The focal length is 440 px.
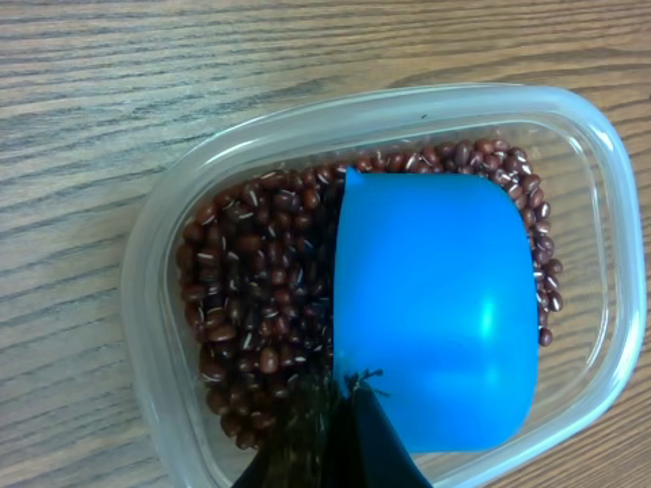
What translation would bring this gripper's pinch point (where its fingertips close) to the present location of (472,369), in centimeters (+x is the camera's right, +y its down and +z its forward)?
(3.1, -0.5, 0.8)

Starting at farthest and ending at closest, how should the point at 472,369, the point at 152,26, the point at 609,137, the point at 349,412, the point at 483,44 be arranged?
1. the point at 483,44
2. the point at 152,26
3. the point at 609,137
4. the point at 472,369
5. the point at 349,412

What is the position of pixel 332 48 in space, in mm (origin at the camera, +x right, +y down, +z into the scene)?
(3, -81, 182)

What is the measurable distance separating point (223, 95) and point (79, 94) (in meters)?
0.049

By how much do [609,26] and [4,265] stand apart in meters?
0.296

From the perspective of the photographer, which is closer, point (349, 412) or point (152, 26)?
point (349, 412)

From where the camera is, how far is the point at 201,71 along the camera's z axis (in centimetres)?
16.7

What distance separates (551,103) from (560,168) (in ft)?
0.341

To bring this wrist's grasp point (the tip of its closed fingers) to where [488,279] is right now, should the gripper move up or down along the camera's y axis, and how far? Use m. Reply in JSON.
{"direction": "up", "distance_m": 0.026}

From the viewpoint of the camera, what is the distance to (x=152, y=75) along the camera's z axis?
16.2cm

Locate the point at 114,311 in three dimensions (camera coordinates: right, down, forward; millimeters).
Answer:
(-78, 25, 165)

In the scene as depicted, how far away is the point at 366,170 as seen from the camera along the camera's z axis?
0.151 m

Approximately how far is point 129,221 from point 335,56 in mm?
105

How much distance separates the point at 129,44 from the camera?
6.27 inches

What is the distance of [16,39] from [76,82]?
0.82 inches

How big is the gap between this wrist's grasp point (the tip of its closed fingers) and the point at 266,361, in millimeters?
51

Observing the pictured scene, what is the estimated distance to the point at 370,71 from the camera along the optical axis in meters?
0.187

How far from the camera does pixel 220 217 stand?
5.13 inches

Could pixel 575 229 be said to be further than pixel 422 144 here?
Yes

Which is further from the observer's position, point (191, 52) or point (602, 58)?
point (602, 58)

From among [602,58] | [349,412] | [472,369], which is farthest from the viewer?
[602,58]

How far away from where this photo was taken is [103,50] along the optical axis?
0.516ft

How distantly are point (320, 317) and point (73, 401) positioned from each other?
0.317ft

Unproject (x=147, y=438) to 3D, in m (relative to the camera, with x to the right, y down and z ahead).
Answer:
(-0.068, 0.075, 0.172)

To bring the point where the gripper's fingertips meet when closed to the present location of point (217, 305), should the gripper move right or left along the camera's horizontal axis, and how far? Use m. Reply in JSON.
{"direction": "left", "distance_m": 0.036}

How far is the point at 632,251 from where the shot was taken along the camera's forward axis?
14.4 centimetres

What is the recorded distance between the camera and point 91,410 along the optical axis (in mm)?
165
